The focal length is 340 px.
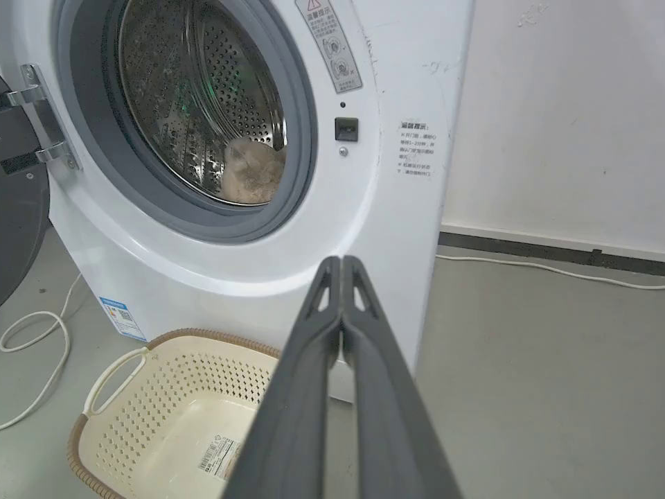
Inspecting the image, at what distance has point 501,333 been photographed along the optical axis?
70.9 cm

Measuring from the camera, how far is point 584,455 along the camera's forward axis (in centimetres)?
51.0

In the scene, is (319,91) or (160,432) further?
(160,432)

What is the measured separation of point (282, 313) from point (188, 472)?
0.982ft

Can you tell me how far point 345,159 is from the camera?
13.36 inches

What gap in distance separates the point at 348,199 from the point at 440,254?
2.105 ft

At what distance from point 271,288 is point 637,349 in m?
0.729

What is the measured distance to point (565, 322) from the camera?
0.717 meters

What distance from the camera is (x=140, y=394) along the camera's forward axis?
1.722ft

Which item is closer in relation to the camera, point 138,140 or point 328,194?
point 328,194

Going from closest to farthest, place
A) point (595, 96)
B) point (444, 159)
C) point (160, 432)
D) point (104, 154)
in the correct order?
point (444, 159) → point (104, 154) → point (160, 432) → point (595, 96)

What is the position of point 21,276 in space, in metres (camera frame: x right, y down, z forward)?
(-0.439, 0.039, 0.464)

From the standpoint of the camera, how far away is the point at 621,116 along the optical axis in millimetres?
655

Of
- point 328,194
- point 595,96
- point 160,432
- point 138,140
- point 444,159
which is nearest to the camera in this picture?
point 444,159

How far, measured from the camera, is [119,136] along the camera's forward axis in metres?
0.475

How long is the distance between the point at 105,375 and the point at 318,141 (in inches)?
17.29

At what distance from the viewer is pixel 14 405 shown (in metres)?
0.624

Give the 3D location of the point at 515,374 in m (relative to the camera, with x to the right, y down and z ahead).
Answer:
(0.345, 0.235, 0.632)

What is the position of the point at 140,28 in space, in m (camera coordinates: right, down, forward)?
(-0.257, -0.297, 0.441)

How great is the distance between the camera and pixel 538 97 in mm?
688

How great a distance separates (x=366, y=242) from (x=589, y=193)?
681mm

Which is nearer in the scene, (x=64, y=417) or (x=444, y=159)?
(x=444, y=159)

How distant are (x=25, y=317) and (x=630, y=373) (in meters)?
1.316
